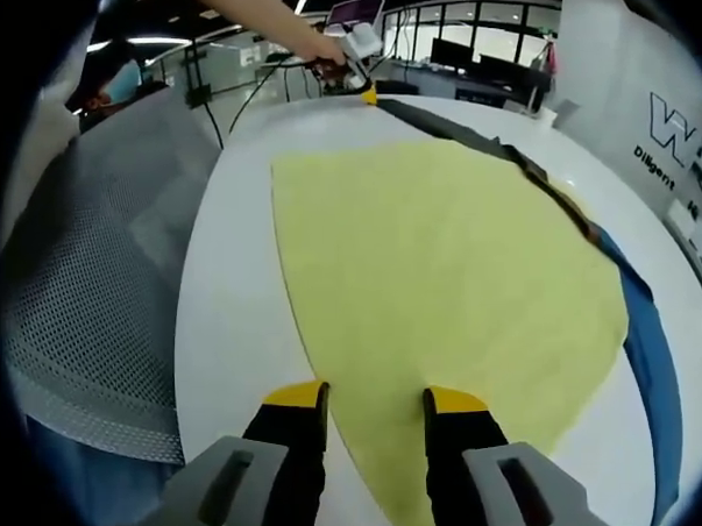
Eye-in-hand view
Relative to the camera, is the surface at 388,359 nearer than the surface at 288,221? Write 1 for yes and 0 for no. 1
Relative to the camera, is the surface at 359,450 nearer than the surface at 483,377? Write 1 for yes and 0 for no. 1
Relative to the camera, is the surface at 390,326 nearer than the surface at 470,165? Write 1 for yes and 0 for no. 1
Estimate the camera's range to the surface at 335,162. Relative to the camera, the surface at 335,162 sits at a depth of 28.2 centimeters.
